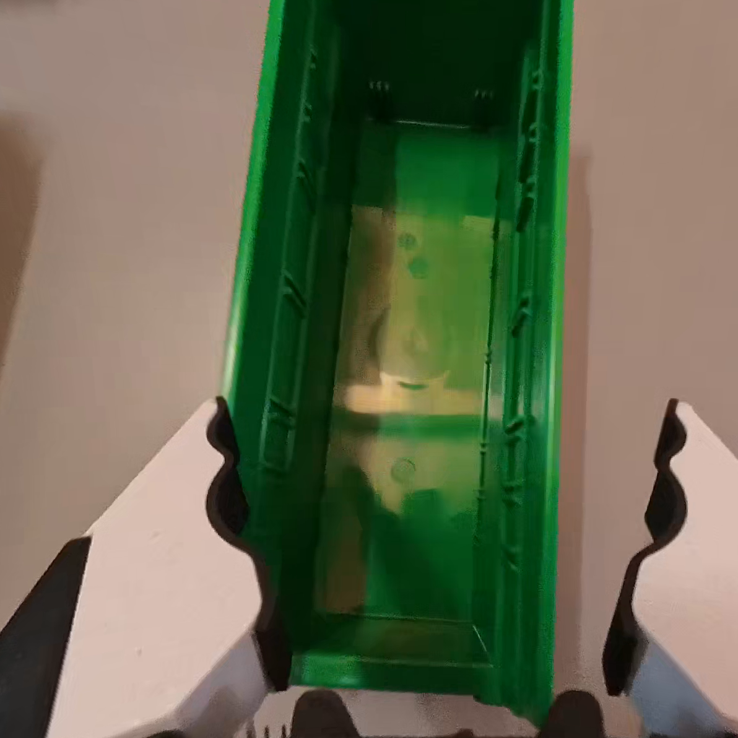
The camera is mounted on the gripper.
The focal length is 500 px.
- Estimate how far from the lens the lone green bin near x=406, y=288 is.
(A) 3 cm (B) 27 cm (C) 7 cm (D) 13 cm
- (B)
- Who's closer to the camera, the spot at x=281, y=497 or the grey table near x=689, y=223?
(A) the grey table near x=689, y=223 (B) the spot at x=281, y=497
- (B)
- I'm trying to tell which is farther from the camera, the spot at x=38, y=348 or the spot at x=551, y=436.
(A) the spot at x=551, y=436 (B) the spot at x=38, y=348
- (B)
